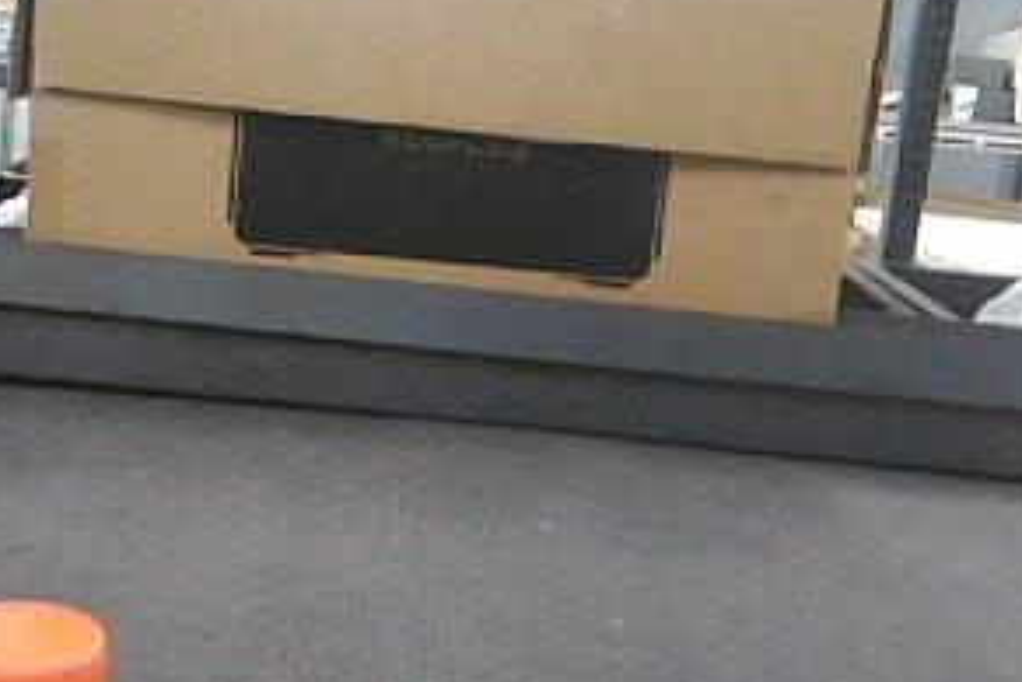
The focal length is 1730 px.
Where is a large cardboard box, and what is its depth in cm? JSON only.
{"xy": [432, 82], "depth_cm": 94.7}
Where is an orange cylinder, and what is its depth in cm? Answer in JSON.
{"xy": [12, 676], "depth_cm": 40.4}
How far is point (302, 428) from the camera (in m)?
0.93
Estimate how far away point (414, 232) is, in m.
0.97
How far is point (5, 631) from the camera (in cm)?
42.6
